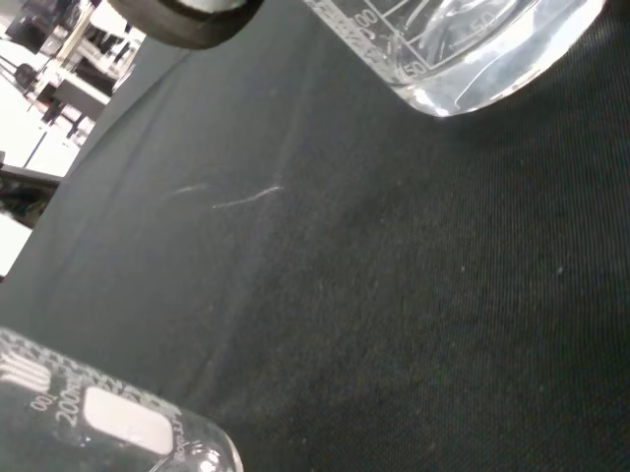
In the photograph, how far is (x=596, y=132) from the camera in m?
0.123

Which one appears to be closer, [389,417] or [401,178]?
[389,417]

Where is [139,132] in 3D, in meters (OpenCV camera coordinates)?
(-0.147, -0.087, 0.498)

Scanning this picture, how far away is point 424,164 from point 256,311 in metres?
0.069

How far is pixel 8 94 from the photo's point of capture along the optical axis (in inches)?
159.94

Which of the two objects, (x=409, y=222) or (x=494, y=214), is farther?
(x=409, y=222)

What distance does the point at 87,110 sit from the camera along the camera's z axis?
416.5 centimetres

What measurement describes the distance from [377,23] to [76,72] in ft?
14.816

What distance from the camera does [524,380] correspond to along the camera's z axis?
105mm

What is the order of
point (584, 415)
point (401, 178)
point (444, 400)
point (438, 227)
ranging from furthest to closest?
point (401, 178) > point (438, 227) > point (444, 400) > point (584, 415)

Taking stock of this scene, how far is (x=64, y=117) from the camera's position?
4172 millimetres

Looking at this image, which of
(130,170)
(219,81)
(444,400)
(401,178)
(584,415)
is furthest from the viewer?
(130,170)

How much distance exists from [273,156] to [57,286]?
0.240 metres

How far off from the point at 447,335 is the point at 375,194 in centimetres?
6.0

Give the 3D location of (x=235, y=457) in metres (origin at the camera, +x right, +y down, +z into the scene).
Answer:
(-0.019, 0.052, 0.143)

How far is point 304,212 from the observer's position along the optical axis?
199 mm

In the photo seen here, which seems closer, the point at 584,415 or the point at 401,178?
the point at 584,415

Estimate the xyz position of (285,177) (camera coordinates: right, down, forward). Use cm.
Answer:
(-1.2, -2.3, 22.7)

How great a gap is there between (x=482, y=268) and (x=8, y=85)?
15.074 ft

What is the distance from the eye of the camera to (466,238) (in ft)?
0.441

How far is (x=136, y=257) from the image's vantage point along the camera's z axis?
0.315 meters

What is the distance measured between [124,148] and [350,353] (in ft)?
1.361

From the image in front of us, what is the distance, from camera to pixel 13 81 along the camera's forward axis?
4.092 meters
